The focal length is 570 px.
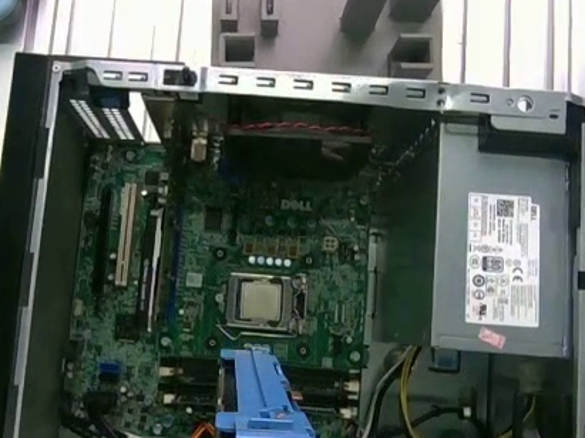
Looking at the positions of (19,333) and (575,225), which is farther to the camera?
(575,225)

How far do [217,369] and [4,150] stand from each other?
0.780ft

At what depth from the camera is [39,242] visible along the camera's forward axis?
0.315 metres

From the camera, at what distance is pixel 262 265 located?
478 mm

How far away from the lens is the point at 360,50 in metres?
0.530

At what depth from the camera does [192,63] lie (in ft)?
1.715

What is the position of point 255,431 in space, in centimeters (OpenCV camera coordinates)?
(-0.9, 5.3, 13.7)

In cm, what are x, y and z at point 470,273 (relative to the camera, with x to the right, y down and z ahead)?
(10.5, 3.3, 34.7)

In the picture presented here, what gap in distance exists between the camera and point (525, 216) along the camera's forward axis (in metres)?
0.357

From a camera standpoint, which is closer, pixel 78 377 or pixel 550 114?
pixel 550 114

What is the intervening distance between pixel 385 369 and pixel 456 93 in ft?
0.786

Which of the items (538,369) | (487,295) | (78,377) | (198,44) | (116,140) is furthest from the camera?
(198,44)

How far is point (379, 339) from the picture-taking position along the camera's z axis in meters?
0.471

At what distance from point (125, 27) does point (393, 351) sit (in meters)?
0.381

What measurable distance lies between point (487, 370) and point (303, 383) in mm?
159

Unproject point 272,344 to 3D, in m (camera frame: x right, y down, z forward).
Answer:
(-0.017, 0.105, 0.467)

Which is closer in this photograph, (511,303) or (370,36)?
(511,303)

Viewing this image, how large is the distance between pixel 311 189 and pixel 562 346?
0.759 feet

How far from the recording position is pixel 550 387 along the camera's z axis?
358 millimetres

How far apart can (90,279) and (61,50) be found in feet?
0.723

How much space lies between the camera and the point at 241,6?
1.717 ft

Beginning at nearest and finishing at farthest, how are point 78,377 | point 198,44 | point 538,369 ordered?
1. point 538,369
2. point 78,377
3. point 198,44

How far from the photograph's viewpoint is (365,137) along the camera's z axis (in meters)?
0.356
